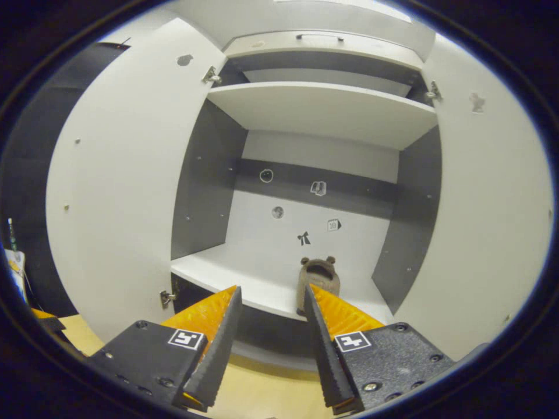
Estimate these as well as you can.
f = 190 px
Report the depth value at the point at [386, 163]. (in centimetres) 47.1 centimetres
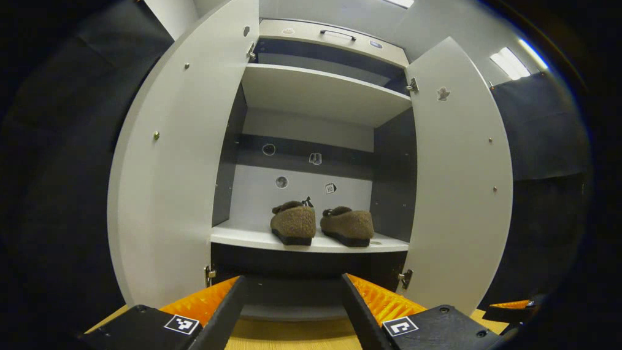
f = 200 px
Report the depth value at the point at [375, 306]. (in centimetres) 8.6 centimetres
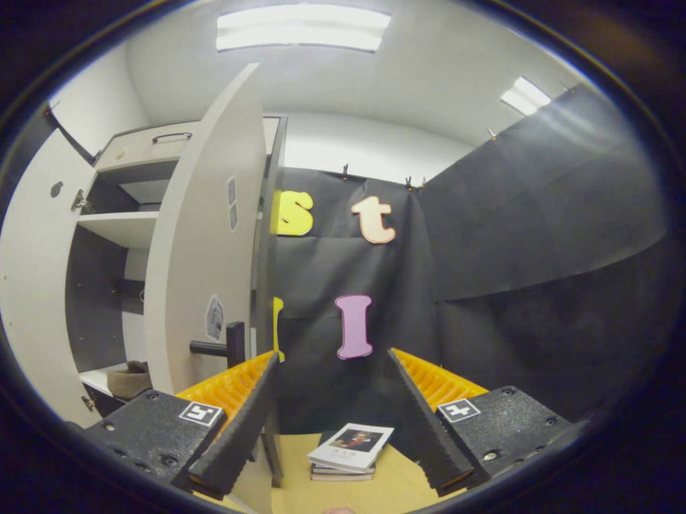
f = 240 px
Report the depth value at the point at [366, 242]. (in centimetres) 104.1 centimetres
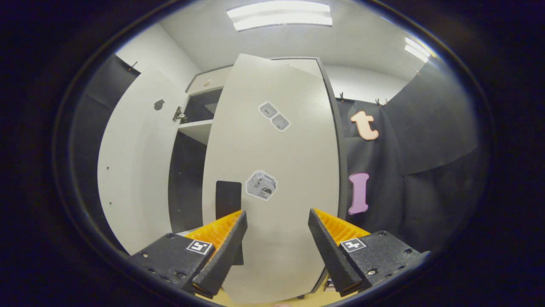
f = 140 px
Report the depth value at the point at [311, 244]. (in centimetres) 23.3 centimetres
